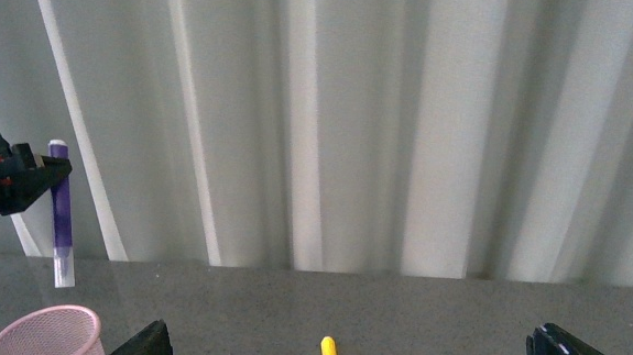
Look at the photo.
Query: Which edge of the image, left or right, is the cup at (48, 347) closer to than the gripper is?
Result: left
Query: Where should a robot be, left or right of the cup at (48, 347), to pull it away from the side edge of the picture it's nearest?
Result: right
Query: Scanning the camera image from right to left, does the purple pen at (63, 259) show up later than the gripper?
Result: yes
